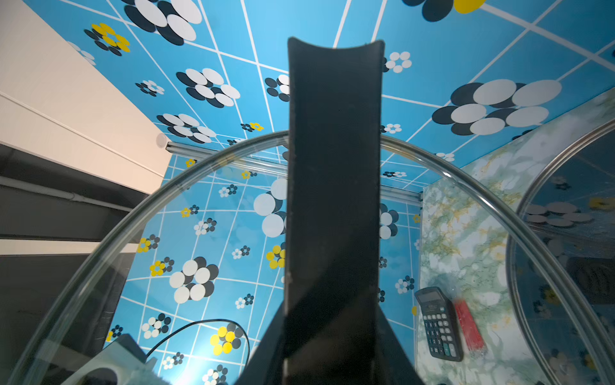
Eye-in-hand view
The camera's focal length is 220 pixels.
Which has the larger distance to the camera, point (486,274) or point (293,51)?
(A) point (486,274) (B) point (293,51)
(A)
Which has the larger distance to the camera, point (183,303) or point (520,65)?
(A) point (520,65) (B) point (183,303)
(B)
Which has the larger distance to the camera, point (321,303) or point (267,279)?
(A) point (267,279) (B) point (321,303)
(A)
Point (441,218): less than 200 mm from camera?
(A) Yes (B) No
(B)
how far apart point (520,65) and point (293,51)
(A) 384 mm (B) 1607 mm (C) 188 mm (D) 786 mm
(A)
